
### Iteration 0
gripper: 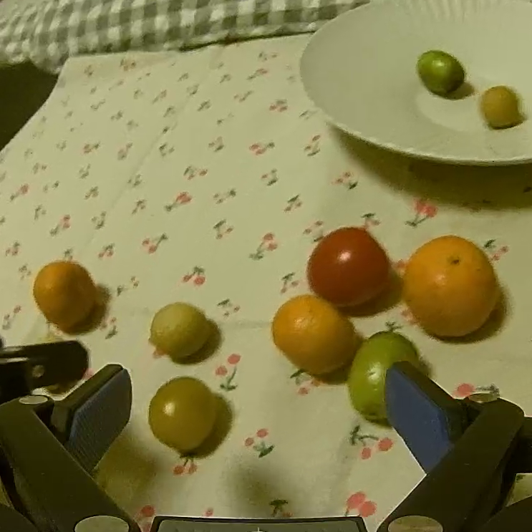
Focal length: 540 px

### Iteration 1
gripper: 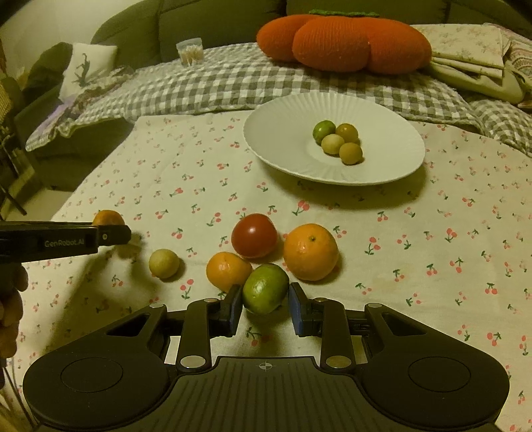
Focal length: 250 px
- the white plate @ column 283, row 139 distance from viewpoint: 29 centimeters
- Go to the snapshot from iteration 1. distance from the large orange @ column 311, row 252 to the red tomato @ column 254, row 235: 5 centimeters
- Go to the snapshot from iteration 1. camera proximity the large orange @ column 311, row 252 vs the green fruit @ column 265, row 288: The green fruit
